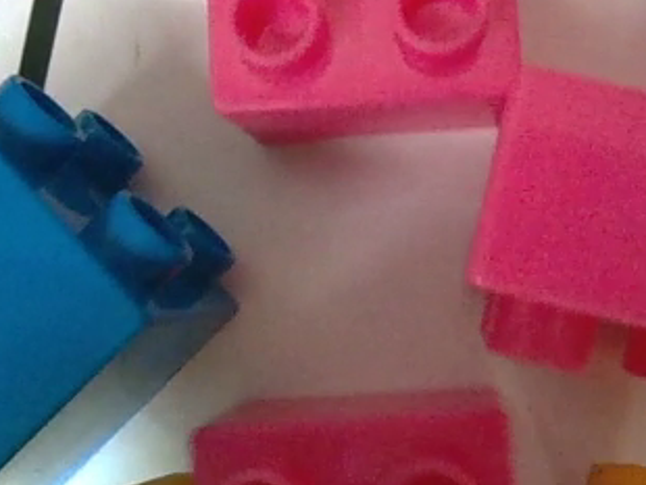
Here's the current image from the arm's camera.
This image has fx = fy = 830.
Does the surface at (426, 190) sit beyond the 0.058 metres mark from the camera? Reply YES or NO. YES.
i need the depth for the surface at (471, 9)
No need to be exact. 0.08 metres.
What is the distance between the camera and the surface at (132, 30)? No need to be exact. 0.11 metres.
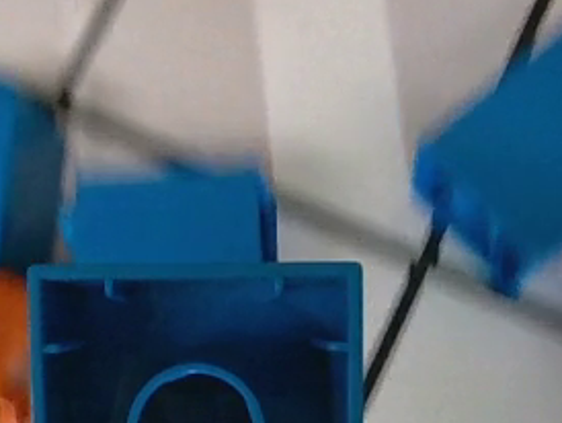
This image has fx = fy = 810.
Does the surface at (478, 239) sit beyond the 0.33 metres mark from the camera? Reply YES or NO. NO.
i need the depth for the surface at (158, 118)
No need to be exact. 0.20 metres.
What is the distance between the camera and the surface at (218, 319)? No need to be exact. 0.08 metres.
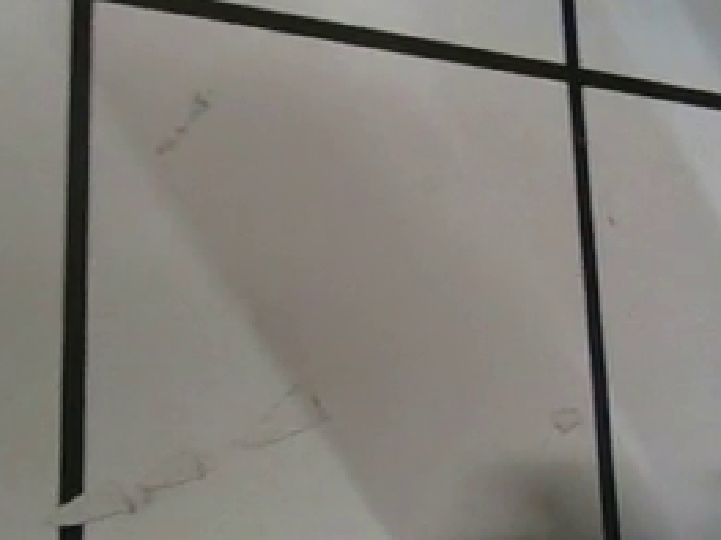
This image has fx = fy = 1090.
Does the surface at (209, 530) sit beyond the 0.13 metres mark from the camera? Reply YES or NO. YES.
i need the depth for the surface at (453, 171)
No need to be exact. 0.20 metres.
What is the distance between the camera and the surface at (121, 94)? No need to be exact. 0.18 metres.
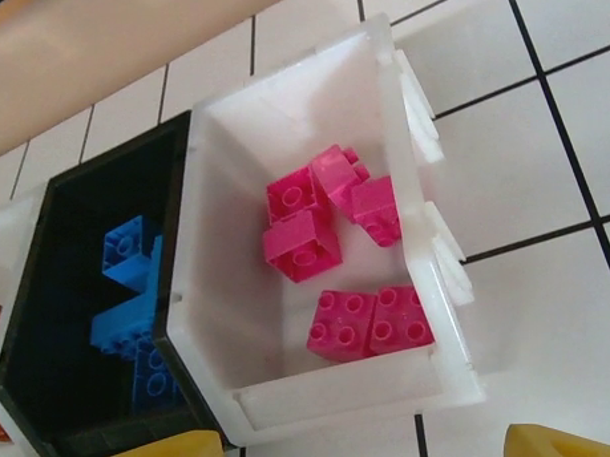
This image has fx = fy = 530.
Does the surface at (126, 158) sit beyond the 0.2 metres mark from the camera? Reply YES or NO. YES.
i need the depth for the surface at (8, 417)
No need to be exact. 0.28 metres.
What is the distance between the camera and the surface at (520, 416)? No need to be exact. 0.21 metres.
